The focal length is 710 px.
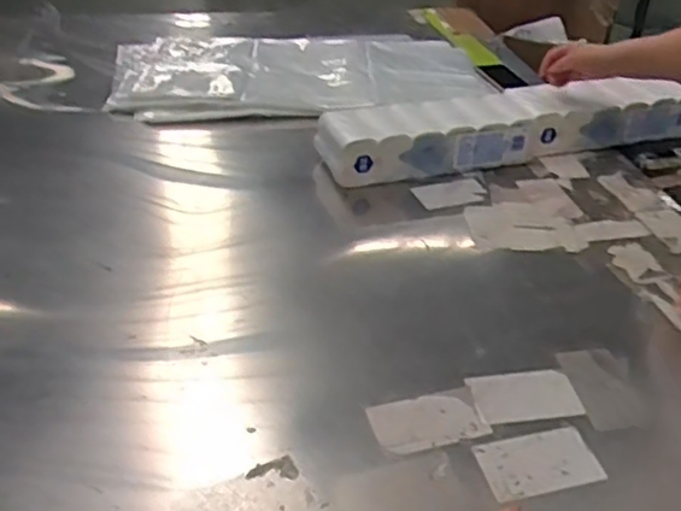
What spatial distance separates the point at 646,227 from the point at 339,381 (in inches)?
23.73

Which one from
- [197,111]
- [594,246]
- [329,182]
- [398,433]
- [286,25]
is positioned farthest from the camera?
[286,25]

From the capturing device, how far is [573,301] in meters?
0.946

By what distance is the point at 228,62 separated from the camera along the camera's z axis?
4.944 ft

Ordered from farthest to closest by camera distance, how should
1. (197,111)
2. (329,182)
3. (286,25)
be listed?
(286,25), (197,111), (329,182)

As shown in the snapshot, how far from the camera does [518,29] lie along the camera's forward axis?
1.888 meters

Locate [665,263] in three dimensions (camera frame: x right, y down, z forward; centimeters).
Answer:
(49.0, 1.2, 105.1)

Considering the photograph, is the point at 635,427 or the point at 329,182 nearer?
the point at 635,427

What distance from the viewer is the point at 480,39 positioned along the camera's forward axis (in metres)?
1.696

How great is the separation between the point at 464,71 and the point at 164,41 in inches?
25.31

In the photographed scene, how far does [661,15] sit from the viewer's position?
2243 mm

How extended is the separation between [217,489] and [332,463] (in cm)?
12.0

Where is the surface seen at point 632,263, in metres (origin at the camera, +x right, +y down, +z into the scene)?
(0.436, 0.012, 1.045)

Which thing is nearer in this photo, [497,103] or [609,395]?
[609,395]

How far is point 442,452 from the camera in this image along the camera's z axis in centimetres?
76.4

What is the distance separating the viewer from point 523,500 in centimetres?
71.3

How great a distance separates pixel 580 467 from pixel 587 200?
56.5 centimetres

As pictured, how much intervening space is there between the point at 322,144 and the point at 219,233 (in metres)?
0.523

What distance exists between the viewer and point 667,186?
1.220 metres

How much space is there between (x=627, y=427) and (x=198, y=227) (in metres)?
1.040

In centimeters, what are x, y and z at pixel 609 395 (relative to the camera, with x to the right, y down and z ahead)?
(31.7, 16.6, 82.6)

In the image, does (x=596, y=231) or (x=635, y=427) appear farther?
(x=596, y=231)

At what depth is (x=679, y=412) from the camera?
806 mm
